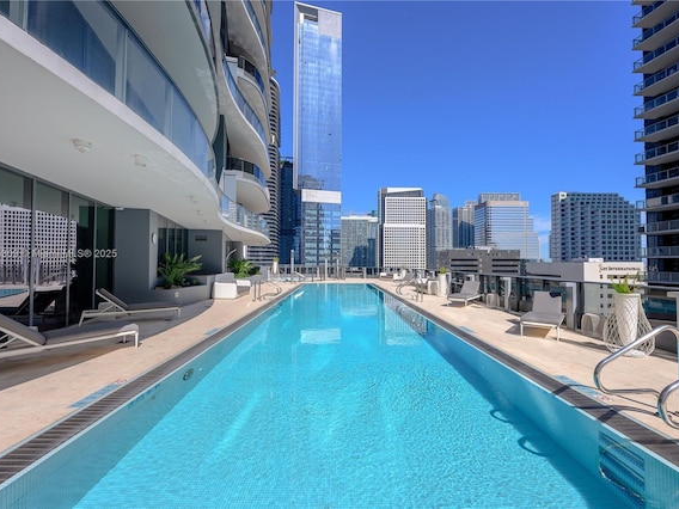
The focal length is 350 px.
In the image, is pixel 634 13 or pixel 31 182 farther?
pixel 634 13

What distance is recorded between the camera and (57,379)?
4156 mm

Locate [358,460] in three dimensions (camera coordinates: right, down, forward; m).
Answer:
(0.16, 1.73, 2.90)

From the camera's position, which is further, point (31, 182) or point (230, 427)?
point (31, 182)

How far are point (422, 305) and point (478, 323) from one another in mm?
3592

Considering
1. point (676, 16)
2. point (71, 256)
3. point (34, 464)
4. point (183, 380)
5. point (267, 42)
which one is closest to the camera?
point (34, 464)

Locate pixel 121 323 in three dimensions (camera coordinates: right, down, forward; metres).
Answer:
(-3.65, 1.15, 5.87)

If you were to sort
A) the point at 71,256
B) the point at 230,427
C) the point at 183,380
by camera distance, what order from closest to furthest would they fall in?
the point at 230,427, the point at 183,380, the point at 71,256

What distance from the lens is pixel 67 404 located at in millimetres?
3362

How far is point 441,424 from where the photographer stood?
3.48 m

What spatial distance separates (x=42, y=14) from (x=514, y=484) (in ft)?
17.6

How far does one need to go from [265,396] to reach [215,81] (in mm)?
9028

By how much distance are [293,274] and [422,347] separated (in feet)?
63.5

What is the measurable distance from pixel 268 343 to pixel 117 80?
4986 millimetres

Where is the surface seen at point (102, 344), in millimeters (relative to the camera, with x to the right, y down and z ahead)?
(-3954, 1506, 5849)

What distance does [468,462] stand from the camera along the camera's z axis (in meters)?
2.85

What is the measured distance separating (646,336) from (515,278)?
6.04 m

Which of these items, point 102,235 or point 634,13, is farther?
point 634,13

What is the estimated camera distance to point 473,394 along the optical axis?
13.8 feet

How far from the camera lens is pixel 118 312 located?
745cm

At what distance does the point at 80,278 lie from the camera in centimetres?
816

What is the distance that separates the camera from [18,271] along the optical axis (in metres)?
6.14

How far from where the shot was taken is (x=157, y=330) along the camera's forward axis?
7.16 meters
